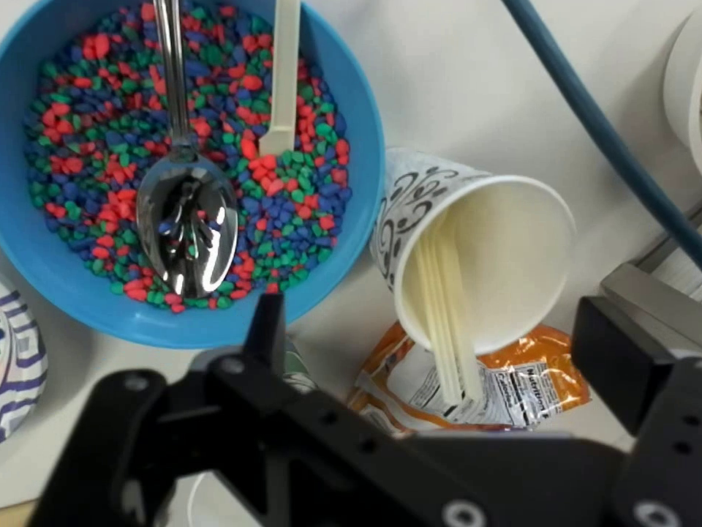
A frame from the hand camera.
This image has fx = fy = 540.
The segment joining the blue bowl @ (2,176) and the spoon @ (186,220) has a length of 7.9 cm.
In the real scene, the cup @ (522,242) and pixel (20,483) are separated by 34.7 cm, point to point.
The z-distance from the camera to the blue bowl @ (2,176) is 22.2 cm.
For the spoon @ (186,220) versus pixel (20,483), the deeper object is pixel (20,483).
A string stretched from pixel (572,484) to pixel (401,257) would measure 14.2 cm.
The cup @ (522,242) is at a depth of 27.0 cm.
